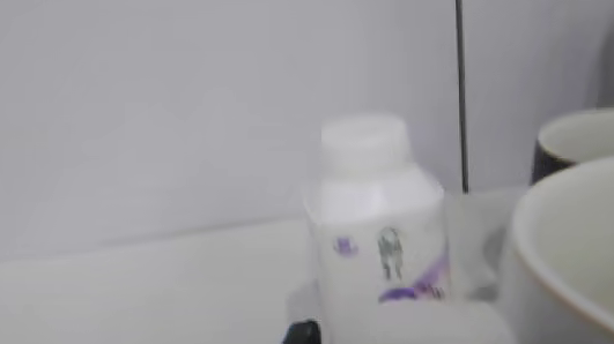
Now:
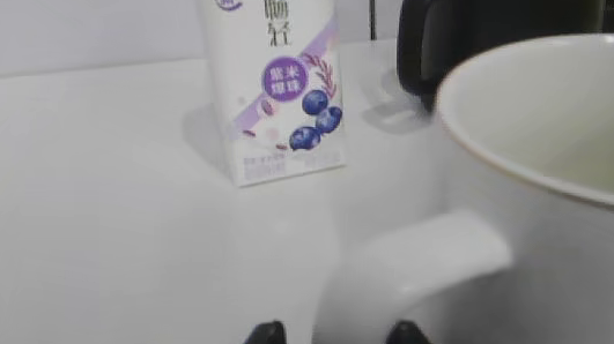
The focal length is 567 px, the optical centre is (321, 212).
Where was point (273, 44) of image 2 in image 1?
[386, 278]
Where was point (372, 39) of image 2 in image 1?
[466, 192]
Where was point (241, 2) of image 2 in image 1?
[357, 247]
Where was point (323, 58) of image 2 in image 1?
[435, 285]
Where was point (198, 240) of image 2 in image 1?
out of view
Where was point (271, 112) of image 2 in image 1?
hidden
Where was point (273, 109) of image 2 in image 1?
hidden
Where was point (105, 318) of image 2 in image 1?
out of view
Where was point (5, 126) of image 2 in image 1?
[126, 306]
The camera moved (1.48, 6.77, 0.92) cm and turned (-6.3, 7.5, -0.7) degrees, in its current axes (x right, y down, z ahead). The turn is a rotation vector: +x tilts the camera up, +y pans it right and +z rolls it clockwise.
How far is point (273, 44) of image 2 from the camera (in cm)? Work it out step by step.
Match in image 1: (386, 278)
Lens distortion: small
With the camera's turn undone = (386, 278) rotated by (6.3, -7.5, 0.7) degrees = (311, 215)
Parallax in y = 215 - 44 = 171 px
Pixels from centre = 215 - 212 = 3 px
Depth = (focal length × move down - pixels from centre × move ahead) / parallax = (567 × 6.77 - 3 × 0.92) / 171 = (3838.59 - 2.76) / 171 = 3835.83 / 171 = 22.4 cm
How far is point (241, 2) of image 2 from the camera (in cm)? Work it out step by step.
Match in image 1: (357, 247)
Lens distortion: small
With the camera's turn undone = (357, 247) rotated by (6.3, -7.5, 0.7) degrees = (283, 184)
Parallax in y = 184 - 2 = 182 px
Pixels from centre = 184 - 212 = -28 px
Depth = (focal length × move down - pixels from centre × move ahead) / parallax = (567 × 6.77 - (-28) × 0.92) / 182 = (3838.59 - (-25.76)) / 182 = 3864.35 / 182 = 21.2 cm
